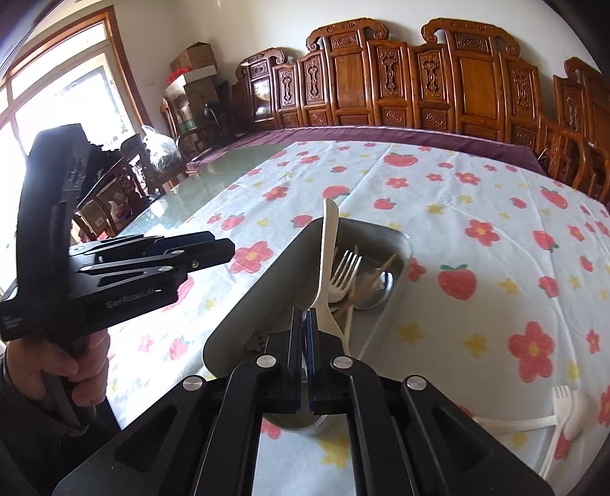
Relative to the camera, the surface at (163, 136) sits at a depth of fifty-nine inches.
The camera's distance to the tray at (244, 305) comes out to eight inches.
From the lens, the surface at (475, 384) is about six inches away.
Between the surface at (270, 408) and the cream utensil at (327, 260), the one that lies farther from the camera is the cream utensil at (327, 260).
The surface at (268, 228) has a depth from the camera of fifteen inches.
